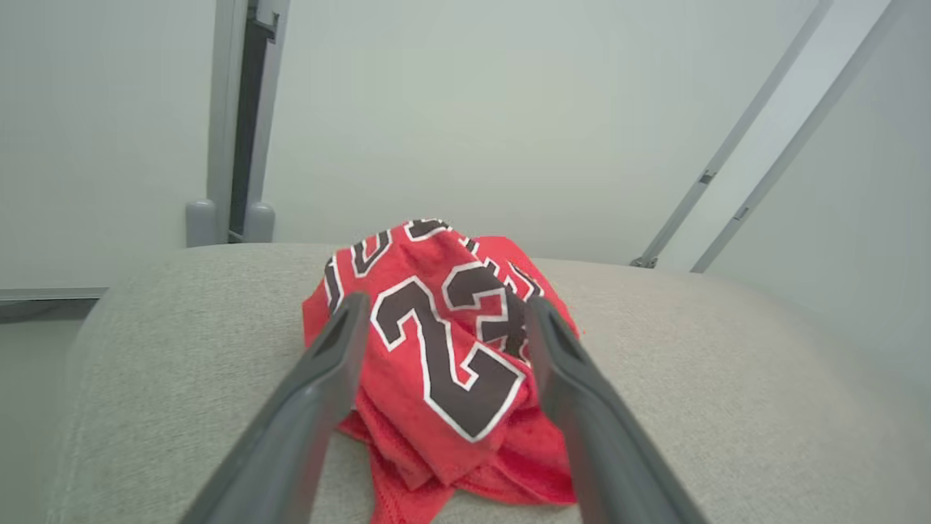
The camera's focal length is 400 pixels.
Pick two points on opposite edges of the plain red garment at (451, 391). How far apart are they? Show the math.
Real span ≈ 14.1 cm
Endpoints: (419, 220), (470, 491)
Span in the image = √((470 - 419)² + (491 - 220)²) = 276 px
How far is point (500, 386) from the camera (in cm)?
18.1
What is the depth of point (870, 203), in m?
0.801
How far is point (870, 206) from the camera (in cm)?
80.1
